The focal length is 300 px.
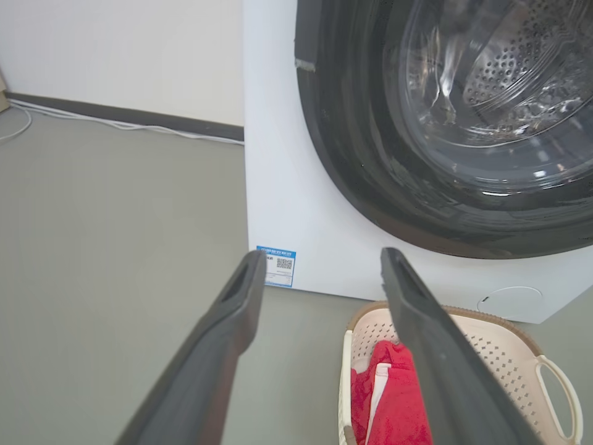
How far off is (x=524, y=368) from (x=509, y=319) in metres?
0.20

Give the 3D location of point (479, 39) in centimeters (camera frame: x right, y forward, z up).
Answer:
(19.6, 30.1, 19.8)

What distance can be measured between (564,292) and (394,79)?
1.705ft

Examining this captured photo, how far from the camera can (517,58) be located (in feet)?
1.00

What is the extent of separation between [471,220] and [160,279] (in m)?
0.58

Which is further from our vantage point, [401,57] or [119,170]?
[119,170]

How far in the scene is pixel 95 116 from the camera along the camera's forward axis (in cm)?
113.4

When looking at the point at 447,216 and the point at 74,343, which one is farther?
the point at 74,343

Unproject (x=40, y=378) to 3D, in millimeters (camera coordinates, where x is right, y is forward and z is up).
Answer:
(-401, 506, -245)

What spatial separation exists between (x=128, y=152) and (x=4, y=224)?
349 mm

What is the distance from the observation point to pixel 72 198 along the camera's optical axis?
80.7cm

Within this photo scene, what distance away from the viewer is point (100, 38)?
0.95 m

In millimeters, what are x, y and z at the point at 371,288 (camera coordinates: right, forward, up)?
(145, 585, -128)

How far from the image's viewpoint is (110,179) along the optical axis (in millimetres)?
866

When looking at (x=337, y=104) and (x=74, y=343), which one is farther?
(x=74, y=343)

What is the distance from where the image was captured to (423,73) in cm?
32.2

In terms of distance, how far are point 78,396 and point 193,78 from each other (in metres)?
0.90

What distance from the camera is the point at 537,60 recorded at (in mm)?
303

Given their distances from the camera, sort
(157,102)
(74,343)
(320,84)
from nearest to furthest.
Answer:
(320,84), (74,343), (157,102)

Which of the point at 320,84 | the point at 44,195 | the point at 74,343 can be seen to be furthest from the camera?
the point at 44,195

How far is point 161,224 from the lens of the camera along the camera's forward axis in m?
0.76

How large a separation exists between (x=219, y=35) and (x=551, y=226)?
943 mm

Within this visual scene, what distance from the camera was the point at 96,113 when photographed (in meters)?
1.14
